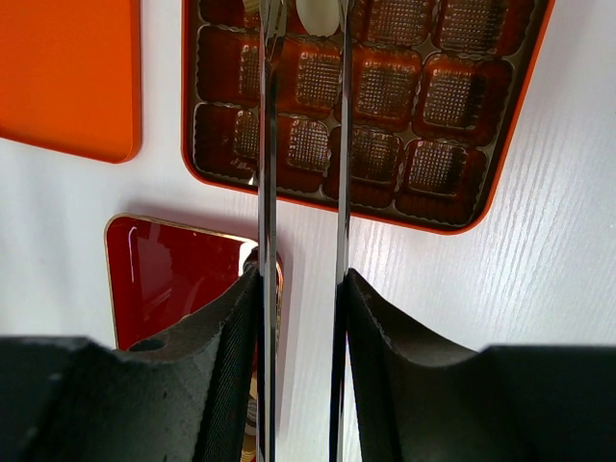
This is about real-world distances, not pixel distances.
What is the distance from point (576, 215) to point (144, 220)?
319 millimetres

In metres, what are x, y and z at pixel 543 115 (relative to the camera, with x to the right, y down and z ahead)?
(0.137, -0.068, 0.218)

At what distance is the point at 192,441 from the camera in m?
0.064

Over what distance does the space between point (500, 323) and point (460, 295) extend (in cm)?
3.5

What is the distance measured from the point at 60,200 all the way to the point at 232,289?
317 mm

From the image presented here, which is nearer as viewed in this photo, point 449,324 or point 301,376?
point 449,324

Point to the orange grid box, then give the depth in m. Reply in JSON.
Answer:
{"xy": [385, 217], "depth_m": 0.208}

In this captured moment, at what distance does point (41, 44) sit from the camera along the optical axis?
300 mm

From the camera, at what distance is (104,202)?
1.103 ft

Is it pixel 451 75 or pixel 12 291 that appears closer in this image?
pixel 451 75

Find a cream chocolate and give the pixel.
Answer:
[318, 14]

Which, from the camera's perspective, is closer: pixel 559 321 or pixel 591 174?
pixel 591 174

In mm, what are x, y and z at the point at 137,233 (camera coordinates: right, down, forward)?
(-152, 2, 332)

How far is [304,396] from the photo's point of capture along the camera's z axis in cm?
34.1

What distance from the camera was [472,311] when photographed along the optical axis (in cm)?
26.9

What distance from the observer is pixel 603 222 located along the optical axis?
0.744 ft

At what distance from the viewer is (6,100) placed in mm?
329

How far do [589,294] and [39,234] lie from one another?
473 mm

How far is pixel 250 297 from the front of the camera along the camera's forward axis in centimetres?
11.6
